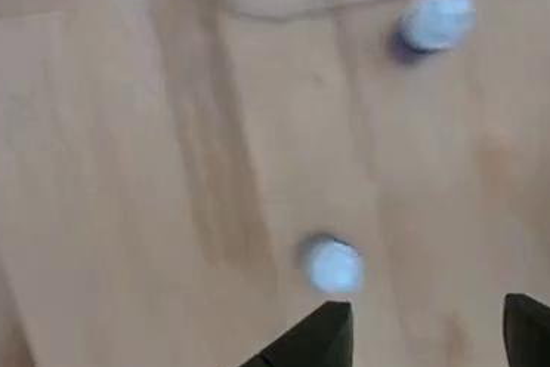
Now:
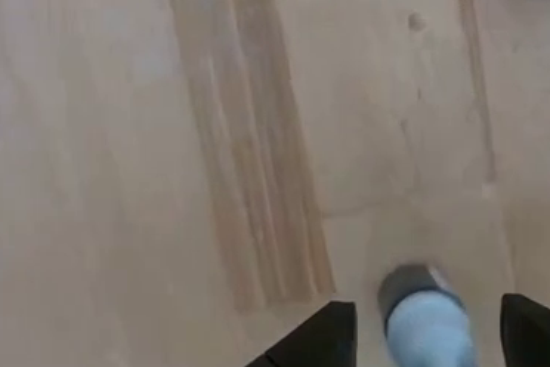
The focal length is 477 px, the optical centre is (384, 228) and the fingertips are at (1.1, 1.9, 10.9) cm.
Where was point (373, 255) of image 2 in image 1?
[296, 225]
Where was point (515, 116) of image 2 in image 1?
[383, 139]
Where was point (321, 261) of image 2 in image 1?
[262, 230]
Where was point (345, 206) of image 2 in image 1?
[277, 196]
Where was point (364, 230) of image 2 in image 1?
[290, 210]
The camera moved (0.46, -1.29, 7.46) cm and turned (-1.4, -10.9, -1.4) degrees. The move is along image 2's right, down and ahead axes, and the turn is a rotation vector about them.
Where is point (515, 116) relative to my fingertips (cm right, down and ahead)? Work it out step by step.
Match in image 1: (383, 139)
Lens distortion: small
Corrected for the turn = (383, 139) rotated by (1.4, 10.9, 1.4) degrees = (477, 126)
Disparity in x = 477 - 515 = -38 px
Pixels from centre = 477 - 384 = 93 px
Depth = (focal length × move right - pixels from centre × move ahead) / disparity = (477 × 0.46 - 93 × 7.46) / (-38) = (219.42 - 693.78) / (-38) = -474.36 / (-38) = 12.5 cm
Right of the camera = (x - centre x) × depth / focal length = (515 - 384) × 12.5 / 477 = 3.4 cm
Down from the camera = (y - centre y) × depth / focal length = (116 - 228) × 12.5 / 477 = -2.9 cm
Offset = (right, down, depth) - fingertips = (3.4, -2.9, 12.5) - (1.1, 1.9, 10.9) = (2.3, -4.8, 1.6) cm
Would the fingertips close on that exact spot? no
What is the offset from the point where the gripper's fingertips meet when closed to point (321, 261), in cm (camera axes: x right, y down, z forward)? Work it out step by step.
Match in image 1: (262, 230)
Lens distortion: small
Corrected for the turn = (262, 230) rotated by (1.4, 10.9, 1.4) degrees = (355, 217)
Disparity in y = 217 - 261 = -44 px
Pixels from centre = 217 - 228 = -11 px
Depth = (focal length × move down - pixels from centre × move ahead) / disparity = (477 × (-1.29) - (-11) × 7.46) / (-44) = (-615.33 - (-82.06)) / (-44) = -533.27 / (-44) = 12.1 cm
Right of the camera = (x - centre x) × depth / focal length = (321 - 384) × 12.1 / 477 = -1.6 cm
Down from the camera = (y - centre y) × depth / focal length = (261 - 228) × 12.1 / 477 = 0.8 cm
Offset = (right, down, depth) - fingertips = (-1.6, 0.8, 12.1) - (1.1, 1.9, 10.9) = (-2.7, -1.1, 1.2) cm
Would the fingertips close on that exact spot? maybe
